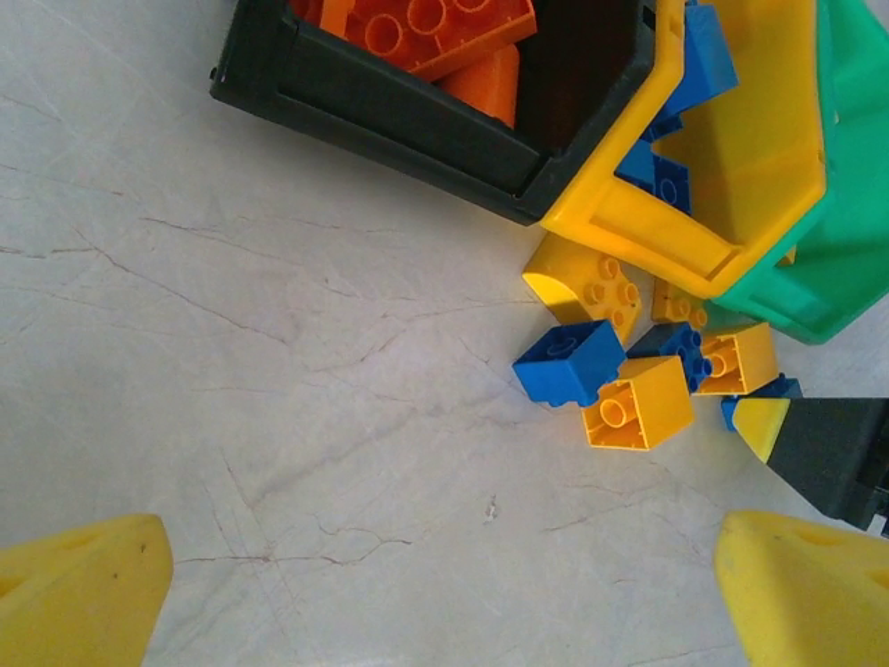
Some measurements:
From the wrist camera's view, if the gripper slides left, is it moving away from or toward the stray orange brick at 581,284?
Away from.
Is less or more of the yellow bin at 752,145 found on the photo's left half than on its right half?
Less.
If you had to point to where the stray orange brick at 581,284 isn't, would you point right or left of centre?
Left.
